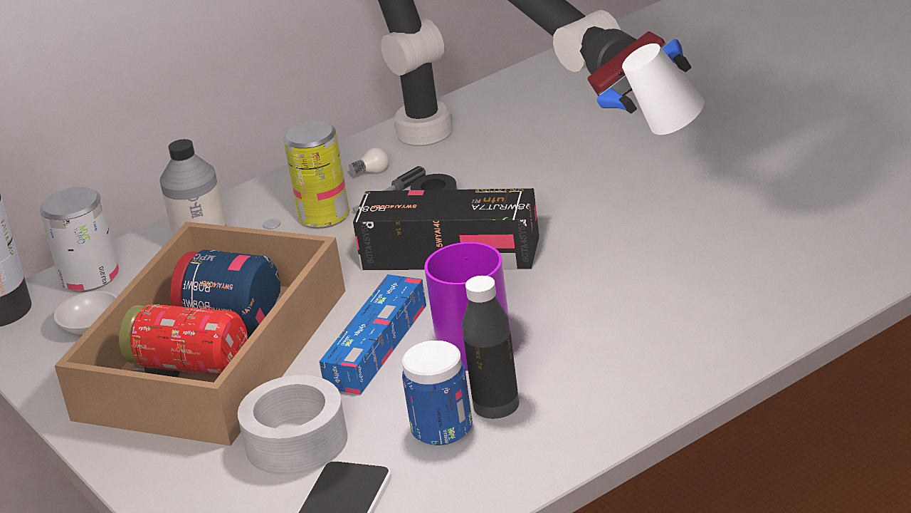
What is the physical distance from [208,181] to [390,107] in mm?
741

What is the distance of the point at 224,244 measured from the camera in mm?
2186

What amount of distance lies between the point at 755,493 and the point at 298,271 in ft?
3.041

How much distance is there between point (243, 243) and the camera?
217.4cm

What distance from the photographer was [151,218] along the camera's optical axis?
2743 millimetres

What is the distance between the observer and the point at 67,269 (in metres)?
2.219

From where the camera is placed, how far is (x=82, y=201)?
2201 mm

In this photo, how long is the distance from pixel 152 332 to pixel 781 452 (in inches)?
47.34

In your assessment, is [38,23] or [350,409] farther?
[38,23]

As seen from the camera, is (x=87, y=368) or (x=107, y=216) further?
(x=107, y=216)

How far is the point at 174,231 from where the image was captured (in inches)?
89.20

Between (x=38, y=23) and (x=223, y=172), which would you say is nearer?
(x=38, y=23)

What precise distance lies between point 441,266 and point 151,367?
13.28 inches

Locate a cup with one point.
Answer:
(661, 90)

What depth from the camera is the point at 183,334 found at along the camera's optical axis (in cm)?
196.7

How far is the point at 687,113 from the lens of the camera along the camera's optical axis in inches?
78.84

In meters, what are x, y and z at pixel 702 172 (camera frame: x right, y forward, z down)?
(0.310, 2.303, -0.105)

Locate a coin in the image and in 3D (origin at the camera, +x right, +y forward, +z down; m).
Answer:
[271,224], at (-0.233, 2.318, -0.041)

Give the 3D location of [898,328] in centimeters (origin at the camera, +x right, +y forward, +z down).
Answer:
(74.0, 305.9, 12.1)
